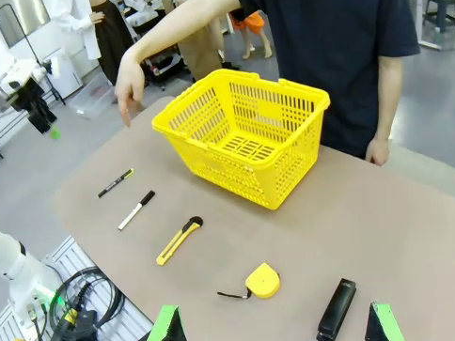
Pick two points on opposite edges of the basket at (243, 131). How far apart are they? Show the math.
Physical size ≈ 27.9 cm
Edges: (214, 183), (262, 79)
Size in pixels = √((262 - 214)² + (183 - 79)²) = 115 px
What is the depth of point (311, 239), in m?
0.71
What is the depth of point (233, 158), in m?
0.63
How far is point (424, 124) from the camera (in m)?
2.25
